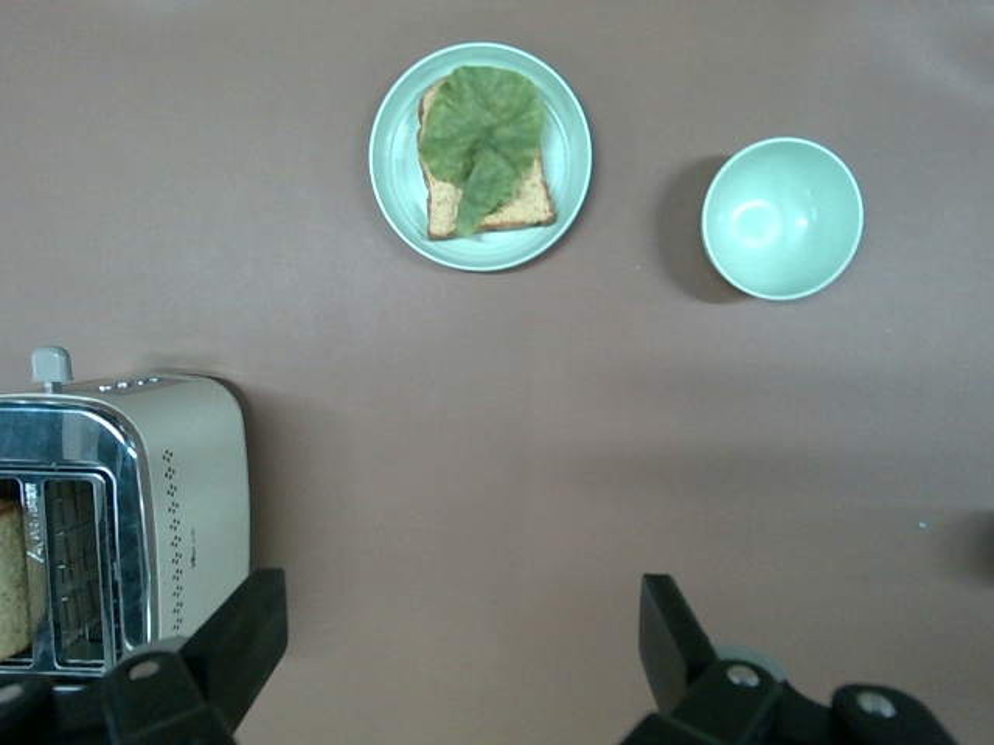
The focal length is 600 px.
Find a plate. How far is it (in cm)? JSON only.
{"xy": [567, 151], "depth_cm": 54.5}
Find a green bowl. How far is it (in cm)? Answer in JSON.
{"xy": [781, 221], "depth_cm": 54.4}
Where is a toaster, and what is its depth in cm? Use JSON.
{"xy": [126, 469], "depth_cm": 41.2}
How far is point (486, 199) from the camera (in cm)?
52.5
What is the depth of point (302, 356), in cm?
58.0
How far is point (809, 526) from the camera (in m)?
0.58
